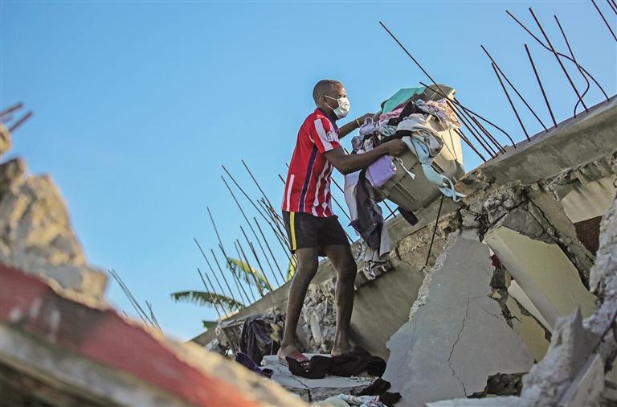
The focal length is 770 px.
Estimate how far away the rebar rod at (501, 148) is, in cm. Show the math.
Edge pixels: (471, 111), (501, 153)
Actual size ≈ 35.1 cm
Apparent size = √((501 - 471)² + (153 - 111)²) = 52 px
Depth = focal length · actual size / apparent size = 770 · 35.1 / 52 = 519.8 cm
